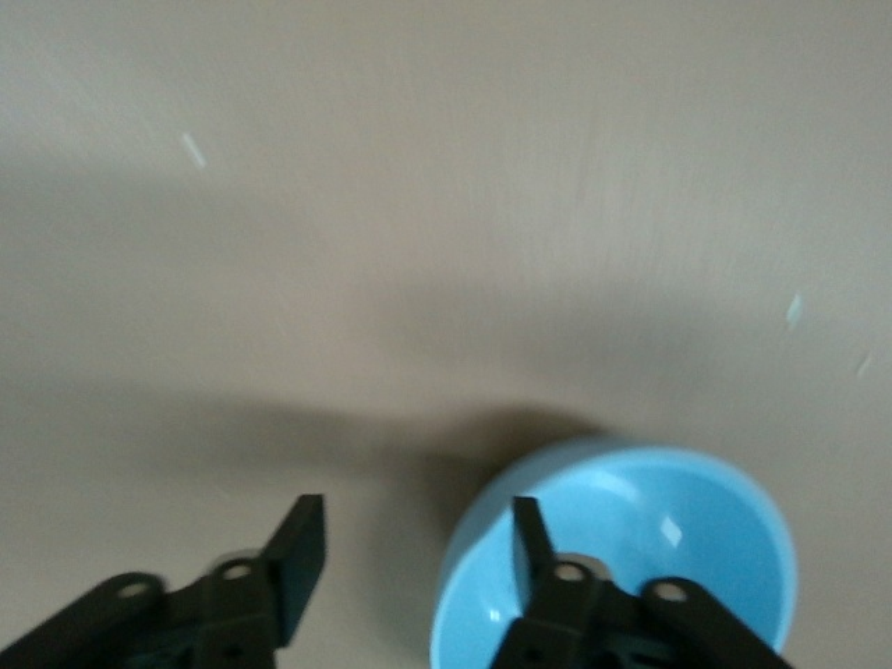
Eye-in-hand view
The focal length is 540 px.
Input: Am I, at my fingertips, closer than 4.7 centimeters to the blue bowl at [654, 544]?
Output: no
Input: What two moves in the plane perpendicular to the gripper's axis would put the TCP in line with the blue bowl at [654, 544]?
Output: right: 9.4 centimeters, down: 2.7 centimeters
